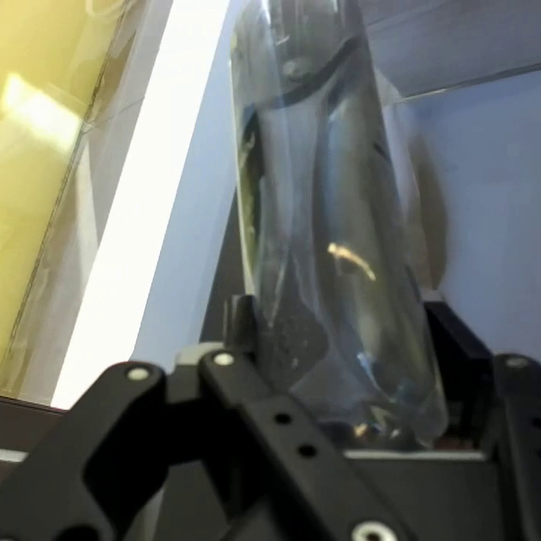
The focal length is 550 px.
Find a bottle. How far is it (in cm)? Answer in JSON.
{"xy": [346, 354], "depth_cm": 14.7}
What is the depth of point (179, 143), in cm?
64.8
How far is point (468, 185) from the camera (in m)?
0.440
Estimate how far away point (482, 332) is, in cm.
39.0
